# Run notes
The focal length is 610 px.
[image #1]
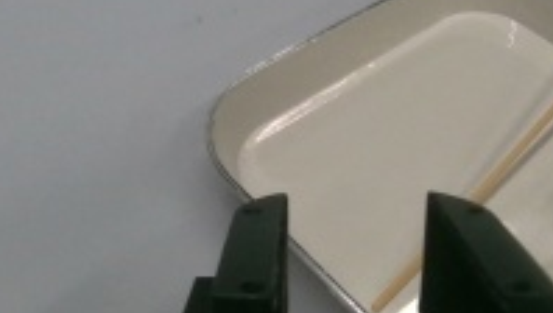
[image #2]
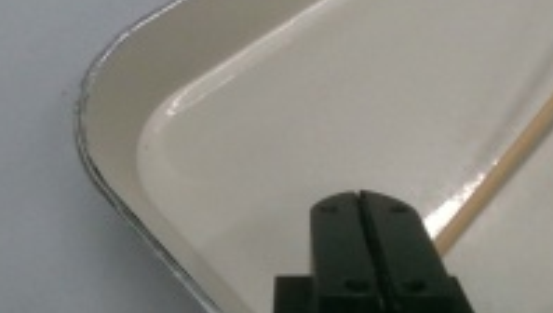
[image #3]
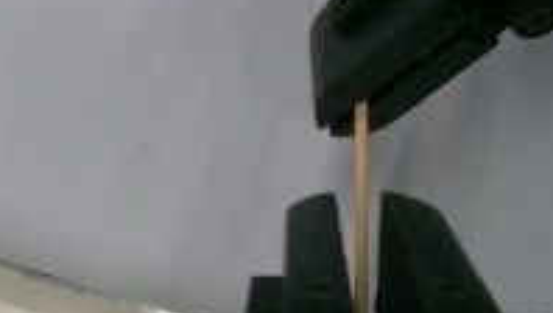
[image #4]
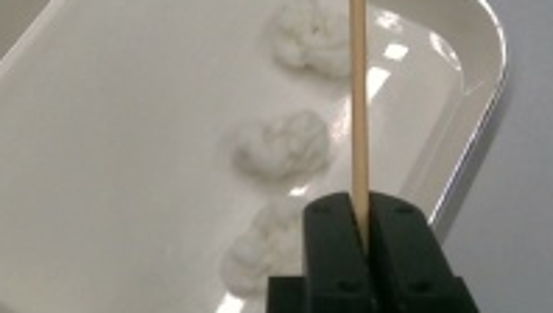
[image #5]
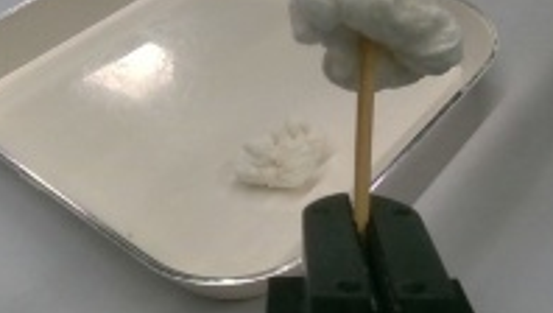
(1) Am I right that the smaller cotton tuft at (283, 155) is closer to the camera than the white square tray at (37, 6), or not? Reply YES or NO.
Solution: YES
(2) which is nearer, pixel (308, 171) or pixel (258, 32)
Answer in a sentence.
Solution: When pixel (308, 171) and pixel (258, 32) are compared by distance to the camera, the closer is pixel (308, 171).
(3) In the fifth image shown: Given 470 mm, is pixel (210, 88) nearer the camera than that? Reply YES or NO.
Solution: YES
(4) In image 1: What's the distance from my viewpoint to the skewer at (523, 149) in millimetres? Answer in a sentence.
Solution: The range from the camera to the skewer at (523, 149) is 197 mm.
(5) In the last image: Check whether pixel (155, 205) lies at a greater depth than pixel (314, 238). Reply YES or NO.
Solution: YES
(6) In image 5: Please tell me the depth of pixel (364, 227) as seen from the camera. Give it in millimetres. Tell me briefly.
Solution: The scene depth at pixel (364, 227) is 95 mm.
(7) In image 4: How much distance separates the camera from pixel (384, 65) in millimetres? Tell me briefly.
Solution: The camera is separated from pixel (384, 65) by 187 mm.
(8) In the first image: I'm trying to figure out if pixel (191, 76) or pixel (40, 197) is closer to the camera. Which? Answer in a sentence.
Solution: Between pixel (191, 76) and pixel (40, 197), the one that comes first in depth is pixel (40, 197).
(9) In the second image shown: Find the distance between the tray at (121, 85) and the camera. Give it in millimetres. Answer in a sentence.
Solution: From where the picture was taken, the tray at (121, 85) is about 128 mm away.
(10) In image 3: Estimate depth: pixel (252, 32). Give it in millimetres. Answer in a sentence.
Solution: By my estimate, pixel (252, 32) is 186 mm from the camera.
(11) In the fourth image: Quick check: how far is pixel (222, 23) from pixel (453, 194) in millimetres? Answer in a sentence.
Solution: The vector from pixel (222, 23) to pixel (453, 194) has a length of 90 mm.
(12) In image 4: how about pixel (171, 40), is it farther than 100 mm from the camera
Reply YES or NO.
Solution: YES
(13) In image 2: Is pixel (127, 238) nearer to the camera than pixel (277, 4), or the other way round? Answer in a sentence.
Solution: Between pixel (277, 4) and pixel (127, 238), the one that comes first in depth is pixel (127, 238).
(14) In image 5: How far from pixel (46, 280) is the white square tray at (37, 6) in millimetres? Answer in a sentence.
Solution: distance from the white square tray at (37, 6) to pixel (46, 280) is roughly 112 mm
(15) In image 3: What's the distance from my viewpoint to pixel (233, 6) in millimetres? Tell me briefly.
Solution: The camera sees pixel (233, 6) at a depth of 190 mm.
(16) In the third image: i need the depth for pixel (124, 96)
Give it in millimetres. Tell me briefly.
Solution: Pixel (124, 96) lies at roughly 180 mm from the camera.
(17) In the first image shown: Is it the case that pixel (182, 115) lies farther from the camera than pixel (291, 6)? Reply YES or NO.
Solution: NO
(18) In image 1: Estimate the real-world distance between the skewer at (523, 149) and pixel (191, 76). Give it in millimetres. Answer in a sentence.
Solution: The estimated distance from pixel (191, 76) to the skewer at (523, 149) is 116 mm.
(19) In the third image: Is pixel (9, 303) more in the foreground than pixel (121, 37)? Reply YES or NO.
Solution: YES
